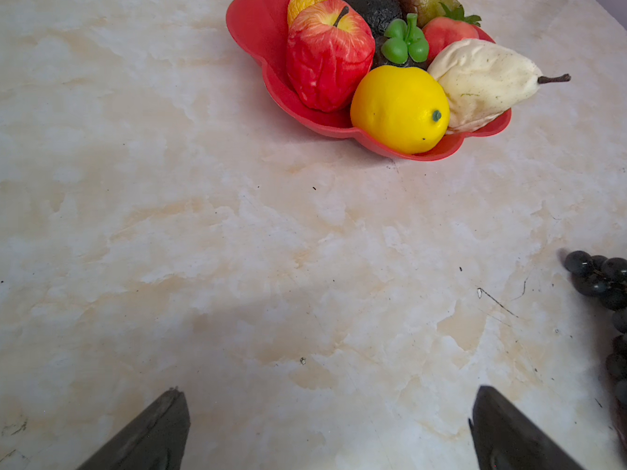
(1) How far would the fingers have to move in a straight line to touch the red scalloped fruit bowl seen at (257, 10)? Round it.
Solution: roughly 11 in
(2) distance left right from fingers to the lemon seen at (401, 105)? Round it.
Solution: 2 in to the right or so.
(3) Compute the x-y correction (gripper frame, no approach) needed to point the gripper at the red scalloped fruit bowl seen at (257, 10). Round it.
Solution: Move 2 in to the left and 5 in up.
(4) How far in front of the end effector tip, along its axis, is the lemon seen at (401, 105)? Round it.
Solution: Something like 6 in.
